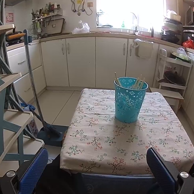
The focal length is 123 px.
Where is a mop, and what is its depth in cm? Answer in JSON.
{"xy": [35, 96], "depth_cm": 67.1}
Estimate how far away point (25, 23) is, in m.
1.393
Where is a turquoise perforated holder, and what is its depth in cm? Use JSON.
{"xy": [129, 100], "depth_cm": 43.6}
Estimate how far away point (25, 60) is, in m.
1.150
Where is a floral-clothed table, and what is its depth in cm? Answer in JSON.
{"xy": [127, 142], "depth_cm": 42.2}
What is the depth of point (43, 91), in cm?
170.4
